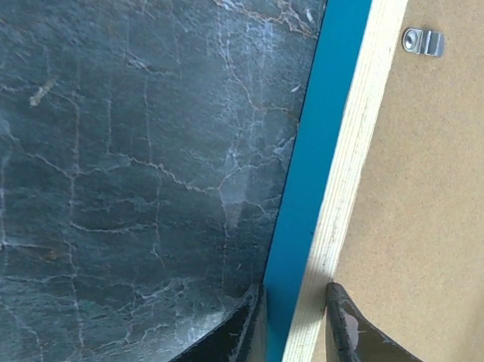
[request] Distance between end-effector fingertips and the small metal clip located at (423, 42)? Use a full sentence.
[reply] The gap between the jaw tips and the small metal clip located at (423, 42) is about 9.9 cm.
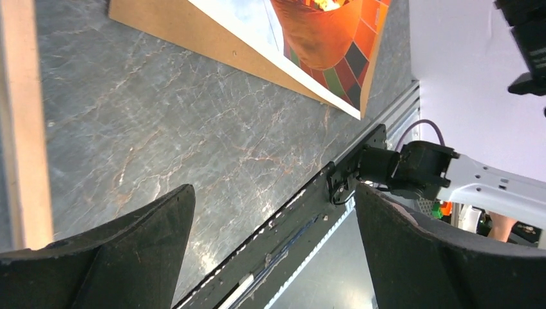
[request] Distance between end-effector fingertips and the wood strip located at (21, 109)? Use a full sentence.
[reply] The gap between the jaw tips and the wood strip located at (21, 109) is about 15.9 cm.
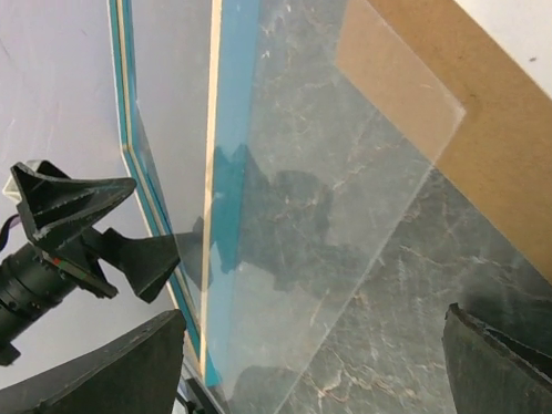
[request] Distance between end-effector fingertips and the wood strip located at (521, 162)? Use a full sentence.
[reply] The gap between the jaw tips and the wood strip located at (521, 162) is about 7.4 cm.
